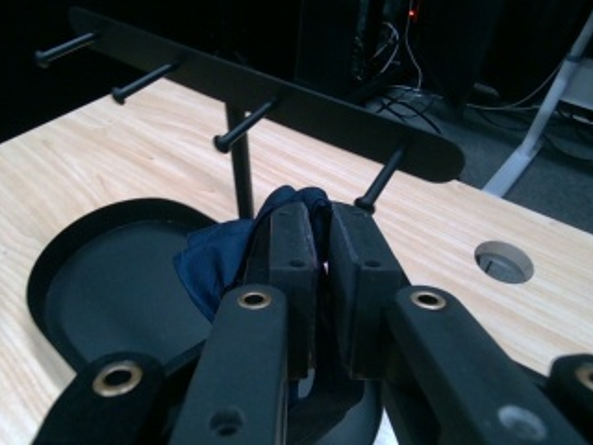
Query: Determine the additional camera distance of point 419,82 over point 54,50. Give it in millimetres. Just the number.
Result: 1604
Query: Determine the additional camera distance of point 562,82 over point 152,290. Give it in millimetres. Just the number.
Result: 967
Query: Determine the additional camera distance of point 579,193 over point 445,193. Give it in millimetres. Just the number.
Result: 979
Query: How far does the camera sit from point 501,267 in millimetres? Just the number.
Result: 371
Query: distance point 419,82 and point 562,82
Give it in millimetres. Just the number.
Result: 628
